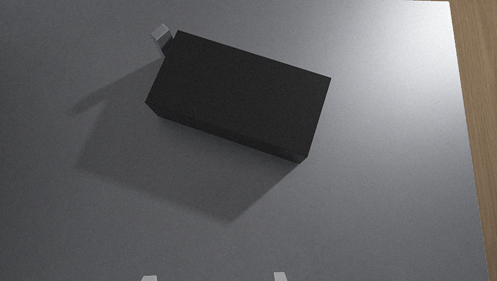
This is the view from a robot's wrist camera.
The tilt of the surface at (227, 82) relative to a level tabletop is 0 degrees.
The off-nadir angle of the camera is 13 degrees.
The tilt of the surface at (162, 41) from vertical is 0 degrees.
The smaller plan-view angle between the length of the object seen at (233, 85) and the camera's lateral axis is 19 degrees.
